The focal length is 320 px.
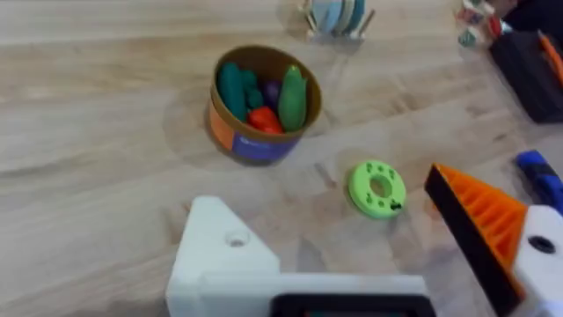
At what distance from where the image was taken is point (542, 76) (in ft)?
2.27

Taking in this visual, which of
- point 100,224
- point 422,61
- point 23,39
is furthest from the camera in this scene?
point 422,61

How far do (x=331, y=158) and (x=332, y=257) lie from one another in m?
0.15

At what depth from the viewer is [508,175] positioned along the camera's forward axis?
23.66 inches

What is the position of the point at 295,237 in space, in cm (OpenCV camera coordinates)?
(2.1, 9.8, 41.5)

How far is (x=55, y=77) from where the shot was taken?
42.1 centimetres

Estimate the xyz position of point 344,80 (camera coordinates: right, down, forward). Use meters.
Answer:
(0.119, -0.148, 0.585)

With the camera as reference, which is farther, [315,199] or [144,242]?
[315,199]

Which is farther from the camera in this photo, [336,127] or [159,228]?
[336,127]

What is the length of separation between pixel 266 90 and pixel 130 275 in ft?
0.91

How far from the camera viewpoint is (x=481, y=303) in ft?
1.50

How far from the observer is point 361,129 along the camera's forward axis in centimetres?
54.1

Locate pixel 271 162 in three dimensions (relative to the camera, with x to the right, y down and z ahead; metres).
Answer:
(-0.011, 0.001, 0.457)

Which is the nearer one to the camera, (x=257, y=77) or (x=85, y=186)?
(x=85, y=186)

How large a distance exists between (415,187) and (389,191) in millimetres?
67

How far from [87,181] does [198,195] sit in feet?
0.41

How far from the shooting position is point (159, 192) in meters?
0.39

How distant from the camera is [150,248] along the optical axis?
0.36 m

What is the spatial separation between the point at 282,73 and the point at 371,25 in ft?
1.19

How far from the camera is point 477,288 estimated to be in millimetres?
465

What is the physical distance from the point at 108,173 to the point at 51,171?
0.06 metres

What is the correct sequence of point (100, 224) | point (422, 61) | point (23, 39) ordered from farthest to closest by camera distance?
point (422, 61) → point (23, 39) → point (100, 224)

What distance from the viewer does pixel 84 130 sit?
15.70 inches
